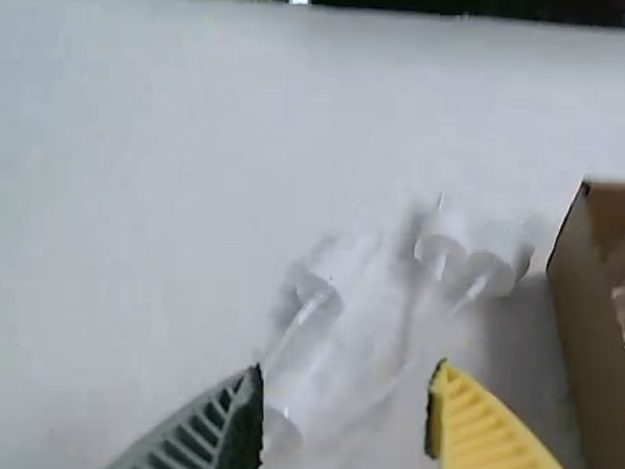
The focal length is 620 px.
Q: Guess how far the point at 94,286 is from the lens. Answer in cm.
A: Roughly 27.3 cm.
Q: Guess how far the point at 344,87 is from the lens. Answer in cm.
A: Roughly 39.2 cm.
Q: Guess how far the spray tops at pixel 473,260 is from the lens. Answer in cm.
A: Roughly 27.0 cm.
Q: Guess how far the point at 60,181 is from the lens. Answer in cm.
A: Roughly 31.9 cm.
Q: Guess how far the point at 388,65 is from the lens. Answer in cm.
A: Roughly 41.1 cm.
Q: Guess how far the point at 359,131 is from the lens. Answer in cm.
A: Roughly 36.1 cm.
